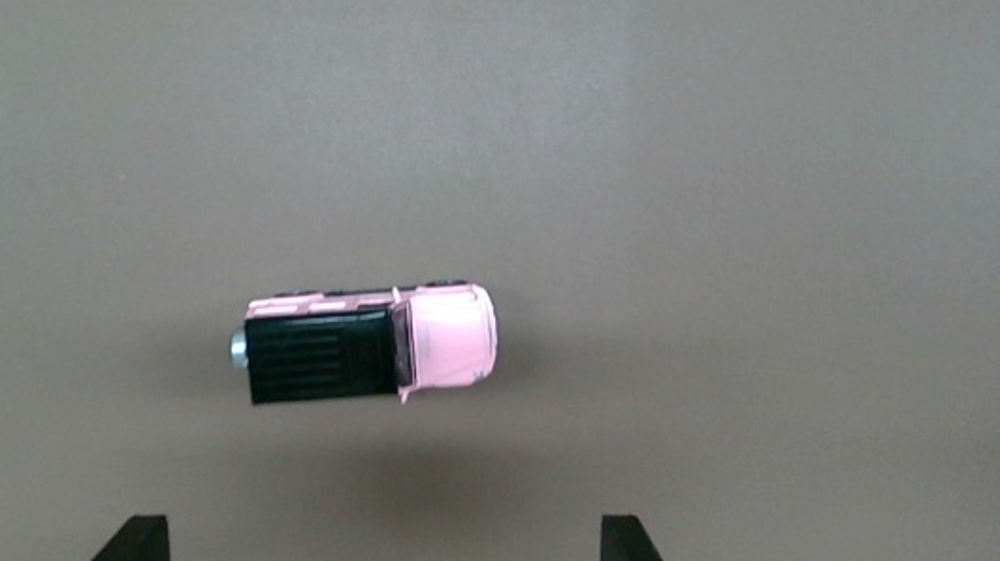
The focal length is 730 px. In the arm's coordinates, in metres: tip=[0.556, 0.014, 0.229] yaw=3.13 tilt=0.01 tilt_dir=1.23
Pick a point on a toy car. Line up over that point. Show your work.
Toy car: at (400, 341)
Going straight down, the gripper lands at: (413, 343)
Offset right in the picture ≈ -0.006 m
Offset up in the picture ≈ 0.002 m
Picture right, in the arm's axes = (cos(yaw), sin(yaw)) = (cos(3.13), sin(3.13)) = (-1.000, 0.012)
Picture up, in the arm's axes = (-sin(yaw), cos(yaw)) = (-0.012, -1.000)
Move = offset right * picture right + offset up * picture up = -0.006 * (-1.000, 0.012) + 0.002 * (-0.012, -1.000) = (0.006, -0.002) m
Target = tip + move = (0.556, 0.014) + (0.006, -0.002) = (0.562, 0.012) m
Length of the move = sqrt(0.006^2 + (-0.002)^2) = 0.006 m
Lined up before moving (within 0.02 m)? 0.006 < 0.02, so yes
